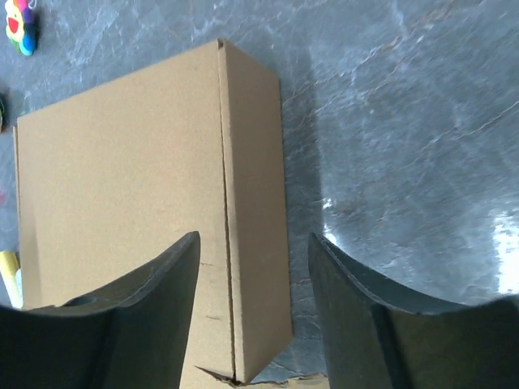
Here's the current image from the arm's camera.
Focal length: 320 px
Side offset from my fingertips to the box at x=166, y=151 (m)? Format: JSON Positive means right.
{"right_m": -0.05}
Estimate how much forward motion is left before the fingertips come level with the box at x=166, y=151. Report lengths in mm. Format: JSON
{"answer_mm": 63}
